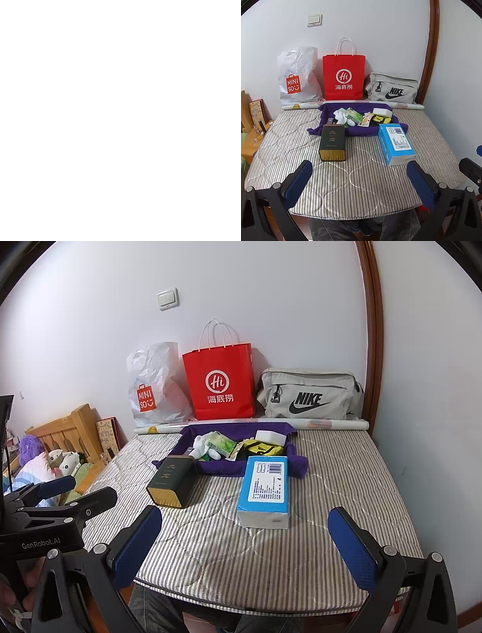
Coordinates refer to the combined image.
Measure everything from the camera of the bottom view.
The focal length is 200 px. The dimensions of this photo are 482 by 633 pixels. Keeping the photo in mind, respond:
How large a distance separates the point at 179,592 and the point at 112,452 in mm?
858

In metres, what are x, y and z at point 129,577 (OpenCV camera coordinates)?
(-0.053, 0.064, 0.063)

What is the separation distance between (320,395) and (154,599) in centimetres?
76.7

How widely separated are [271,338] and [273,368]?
0.140 metres

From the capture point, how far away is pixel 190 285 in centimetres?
59.6

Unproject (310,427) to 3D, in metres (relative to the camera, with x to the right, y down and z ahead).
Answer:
(0.229, -0.033, 0.624)

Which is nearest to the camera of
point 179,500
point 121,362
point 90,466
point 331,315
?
point 179,500

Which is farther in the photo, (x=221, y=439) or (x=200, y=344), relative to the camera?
(x=200, y=344)

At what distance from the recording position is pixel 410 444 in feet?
1.496

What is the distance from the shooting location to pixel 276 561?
283 mm

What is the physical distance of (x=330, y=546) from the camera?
28.9 cm

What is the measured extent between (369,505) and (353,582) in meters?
0.184

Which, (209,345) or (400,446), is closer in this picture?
(400,446)

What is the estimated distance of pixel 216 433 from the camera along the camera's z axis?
22.40 inches

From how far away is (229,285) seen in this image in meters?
0.588

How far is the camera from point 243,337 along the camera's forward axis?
0.694 meters

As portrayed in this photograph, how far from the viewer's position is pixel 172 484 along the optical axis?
389mm
